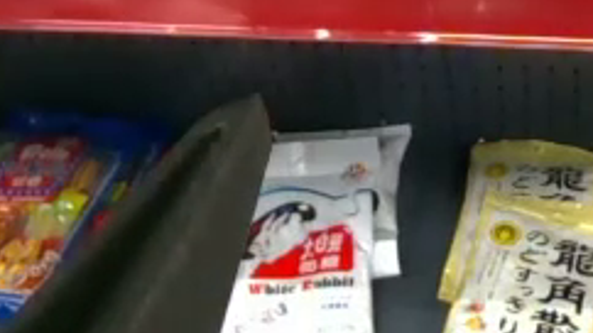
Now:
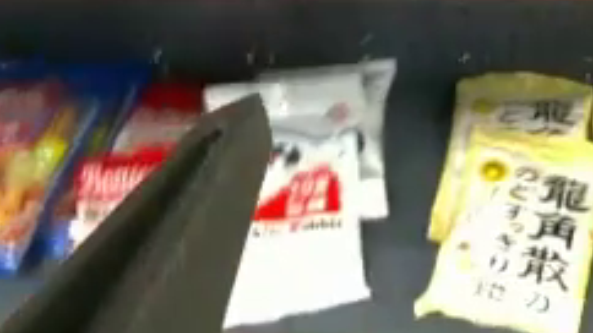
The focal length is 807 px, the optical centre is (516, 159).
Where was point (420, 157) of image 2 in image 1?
[433, 223]
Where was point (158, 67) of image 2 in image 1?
[180, 127]
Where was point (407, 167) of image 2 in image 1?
[421, 231]
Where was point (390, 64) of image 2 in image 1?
[406, 129]
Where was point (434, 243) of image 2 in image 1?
[445, 304]
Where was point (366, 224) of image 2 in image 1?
[378, 283]
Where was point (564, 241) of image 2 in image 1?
[574, 305]
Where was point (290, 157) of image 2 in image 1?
[305, 216]
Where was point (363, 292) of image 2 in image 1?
out of view
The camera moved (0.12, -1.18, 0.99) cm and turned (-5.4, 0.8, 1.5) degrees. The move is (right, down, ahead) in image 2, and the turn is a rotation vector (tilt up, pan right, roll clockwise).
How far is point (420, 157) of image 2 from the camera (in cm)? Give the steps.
In image 1: (433, 223)
Lens distortion: small
Without the rotation = (433, 223) rotated by (5.4, -0.8, -1.5) degrees = (423, 149)
Disparity in y = 149 - 157 = -8 px, too small to triangulate
Estimated depth ~ 75.4 cm
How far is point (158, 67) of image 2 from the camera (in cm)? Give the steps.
In image 1: (180, 127)
Lens distortion: small
Without the rotation = (180, 127) rotated by (5.4, -0.8, -1.5) degrees = (162, 59)
Disparity in y = 59 - 67 = -8 px, too small to triangulate
Estimated depth ~ 83.1 cm
